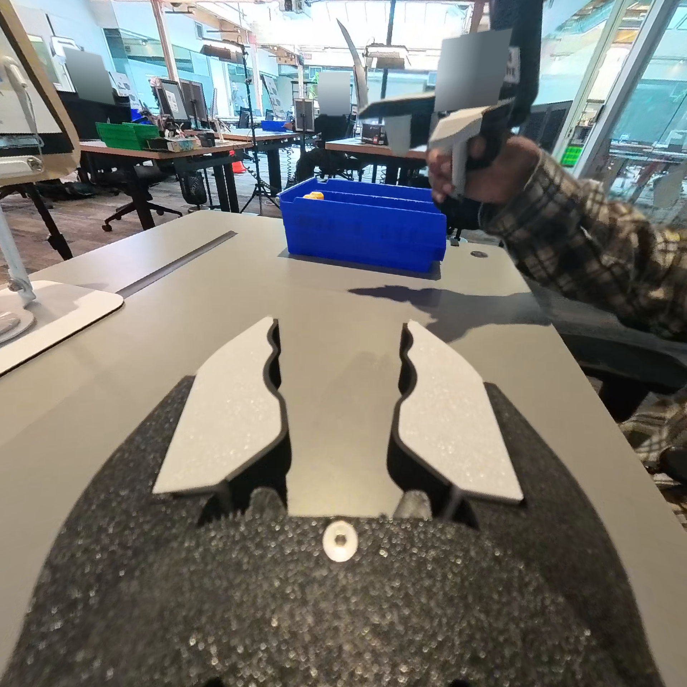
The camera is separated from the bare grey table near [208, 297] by 40.5cm.
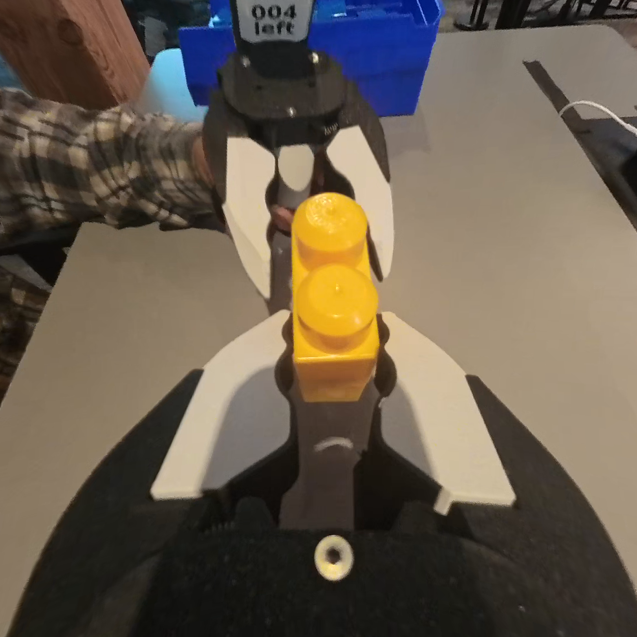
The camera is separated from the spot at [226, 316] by 29.0cm.
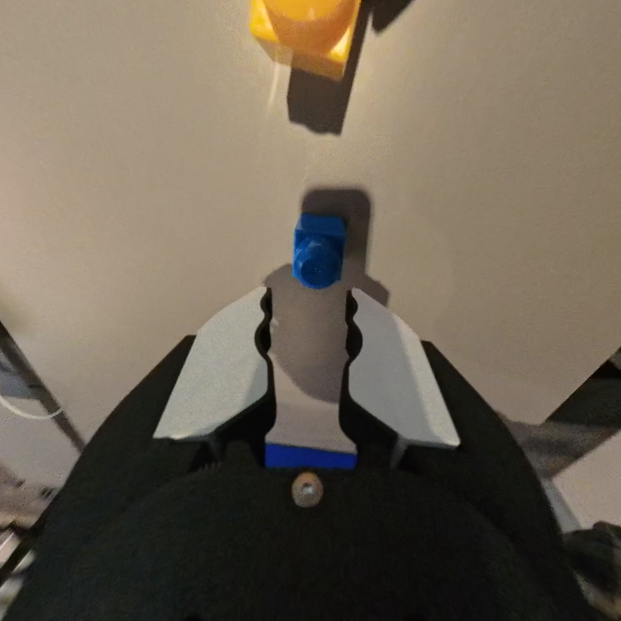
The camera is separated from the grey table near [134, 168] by 17.3cm.
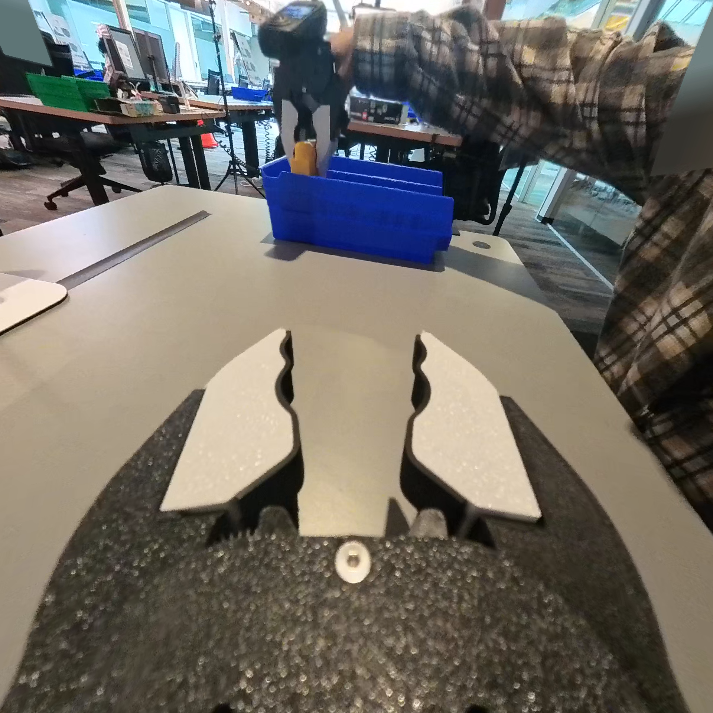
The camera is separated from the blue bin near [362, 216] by 44.6cm.
